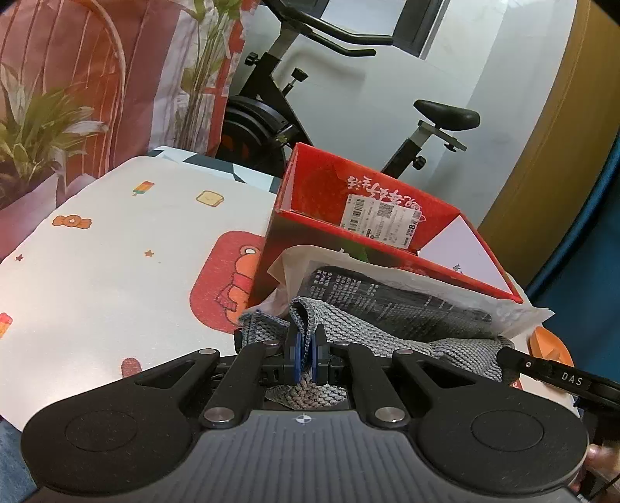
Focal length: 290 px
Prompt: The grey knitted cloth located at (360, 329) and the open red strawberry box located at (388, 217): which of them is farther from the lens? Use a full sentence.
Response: When the grey knitted cloth located at (360, 329) and the open red strawberry box located at (388, 217) are compared by camera distance, the farther is the open red strawberry box.

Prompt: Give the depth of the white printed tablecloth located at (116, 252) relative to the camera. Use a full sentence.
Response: The white printed tablecloth located at (116, 252) lies at roughly 11.4 inches from the camera.

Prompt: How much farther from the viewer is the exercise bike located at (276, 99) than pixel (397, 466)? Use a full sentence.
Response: Subtracting the depth of pixel (397, 466) from that of the exercise bike located at (276, 99) gives 32.3 inches.

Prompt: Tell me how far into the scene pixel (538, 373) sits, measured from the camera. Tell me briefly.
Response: Pixel (538, 373) has a depth from the camera of 6.3 inches.

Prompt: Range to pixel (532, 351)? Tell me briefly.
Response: Pixel (532, 351) is at a depth of 15.8 inches.

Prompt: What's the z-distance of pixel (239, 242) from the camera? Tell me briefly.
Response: Pixel (239, 242) sits 15.0 inches from the camera.

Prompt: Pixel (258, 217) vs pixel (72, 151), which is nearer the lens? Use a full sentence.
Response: Between pixel (258, 217) and pixel (72, 151), the one that comes first in depth is pixel (72, 151).

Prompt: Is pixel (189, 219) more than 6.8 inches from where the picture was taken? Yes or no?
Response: Yes.

